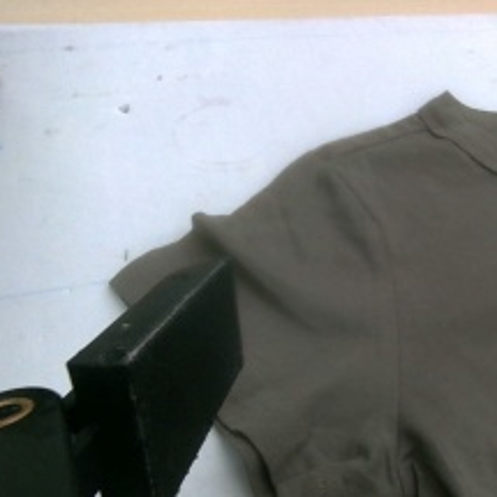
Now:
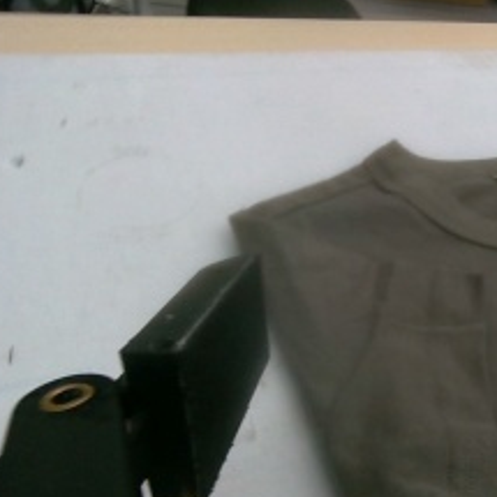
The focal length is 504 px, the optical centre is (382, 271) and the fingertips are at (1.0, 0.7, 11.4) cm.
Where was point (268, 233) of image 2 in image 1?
[331, 169]
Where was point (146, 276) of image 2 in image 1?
[230, 199]
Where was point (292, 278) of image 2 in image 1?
[351, 206]
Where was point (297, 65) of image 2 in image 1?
[359, 28]
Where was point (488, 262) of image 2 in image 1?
out of view
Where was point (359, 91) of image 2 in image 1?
[416, 50]
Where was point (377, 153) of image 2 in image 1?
[431, 104]
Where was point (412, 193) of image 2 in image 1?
[462, 139]
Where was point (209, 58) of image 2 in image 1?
[280, 23]
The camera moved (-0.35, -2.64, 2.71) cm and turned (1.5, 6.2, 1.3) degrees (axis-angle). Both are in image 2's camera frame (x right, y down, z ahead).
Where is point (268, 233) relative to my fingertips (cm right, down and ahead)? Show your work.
Same point in image 1: (331, 169)
Lens distortion: small
Corrected for the turn = (331, 169) rotated by (-1.5, -6.2, -1.3) degrees = (273, 183)
Disparity in y = 183 − 233 = -50 px
Pixels from centre = 183 − 271 = -88 px
Depth = (focal length × move down − pixels from centre × move ahead) ÷ disparity = (504 × (-2.64) − (-88) × 2.71) ÷ (-50) = (-1330.56 − (-238.48)) ÷ (-50) = -1092.08 ÷ (-50) = 21.8 cm
Right of the camera = (x − centre x) × depth ÷ focal length = (268 − 382) × 21.8 ÷ 504 = -4.9 cm
Down from the camera = (y − centre y) × depth ÷ focal length = (233 − 271) × 21.8 ÷ 504 = -1.6 cm
From the fingertips = (right, down, depth) − fingertips = (-4.9, -1.6, 21.8) − (1.0, 0.7, 11.4) = (-5.9, -2.3, 10.4) cm
If I closed now, would that point be between the fingertips? no
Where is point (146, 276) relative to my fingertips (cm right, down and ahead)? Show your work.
Same point in image 1: (230, 199)
Lens distortion: small
Corrected for the turn = (230, 199) rotated by (-1.5, -6.2, -1.3) degrees = (167, 214)
Disparity in y = 214 − 276 = -62 px
Pixels from centre = 214 − 271 = -57 px
Depth = (focal length × move down − pixels from centre × move ahead) ÷ disparity = (504 × (-2.64) − (-57) × 2.71) ÷ (-62) = (-1330.56 − (-154.47)) ÷ (-62) = -1176.09 ÷ (-62) = 19.0 cm
Right of the camera = (x − centre x) × depth ÷ focal length = (146 − 382) × 19.0 ÷ 504 = -8.9 cm
Down from the camera = (y − centre y) × depth ÷ focal length = (276 − 271) × 19.0 ÷ 504 = 0.2 cm
From the fingertips = (right, down, depth) − fingertips = (-8.9, 0.2, 19.0) − (1.0, 0.7, 11.4) = (-9.9, -0.5, 7.6) cm
If I closed now, would that point be between the fingertips? no
